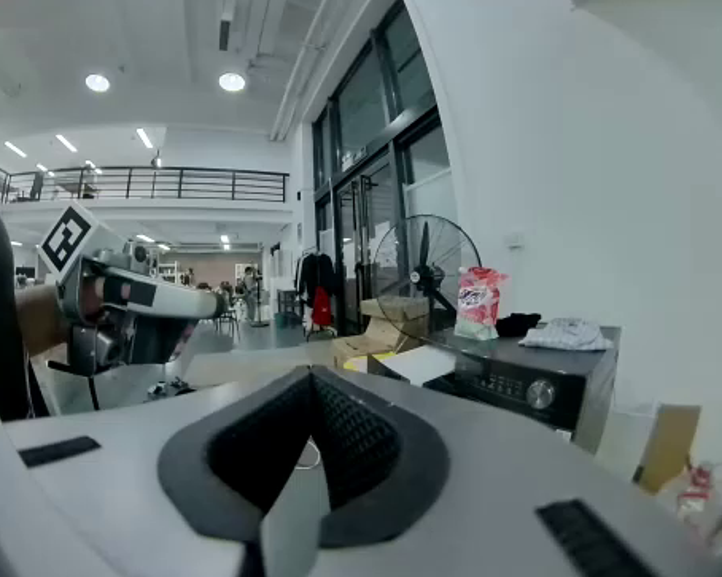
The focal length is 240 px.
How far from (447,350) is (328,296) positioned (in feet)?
10.148

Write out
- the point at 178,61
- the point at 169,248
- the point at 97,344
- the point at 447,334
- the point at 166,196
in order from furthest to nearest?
the point at 169,248 → the point at 166,196 → the point at 178,61 → the point at 447,334 → the point at 97,344

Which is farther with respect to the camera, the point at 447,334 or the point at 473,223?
the point at 473,223

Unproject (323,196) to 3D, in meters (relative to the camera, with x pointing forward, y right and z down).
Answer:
(4.361, -0.686, -1.782)

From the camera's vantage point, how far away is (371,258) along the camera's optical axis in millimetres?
3319

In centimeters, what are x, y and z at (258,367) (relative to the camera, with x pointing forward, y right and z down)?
(253.7, -113.3, 93.9)

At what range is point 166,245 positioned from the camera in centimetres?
475.0

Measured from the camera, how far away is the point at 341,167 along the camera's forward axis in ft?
12.603

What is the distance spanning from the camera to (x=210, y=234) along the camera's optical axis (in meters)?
5.180

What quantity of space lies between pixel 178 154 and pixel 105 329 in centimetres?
640.5

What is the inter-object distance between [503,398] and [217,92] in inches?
248.03

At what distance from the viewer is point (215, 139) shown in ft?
14.647

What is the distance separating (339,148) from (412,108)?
2282 mm

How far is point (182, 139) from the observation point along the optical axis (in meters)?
4.023

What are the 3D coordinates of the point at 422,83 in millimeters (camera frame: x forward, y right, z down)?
(2237, 834, -2342)

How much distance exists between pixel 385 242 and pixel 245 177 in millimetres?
4247

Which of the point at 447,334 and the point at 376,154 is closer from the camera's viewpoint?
the point at 447,334

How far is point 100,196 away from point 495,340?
22.674 ft

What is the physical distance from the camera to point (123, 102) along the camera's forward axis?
8.153 feet

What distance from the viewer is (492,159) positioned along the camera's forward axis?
133.0 cm

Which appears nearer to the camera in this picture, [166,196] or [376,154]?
[376,154]

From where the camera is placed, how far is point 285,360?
2.851 m

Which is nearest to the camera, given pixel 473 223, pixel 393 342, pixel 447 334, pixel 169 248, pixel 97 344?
pixel 97 344
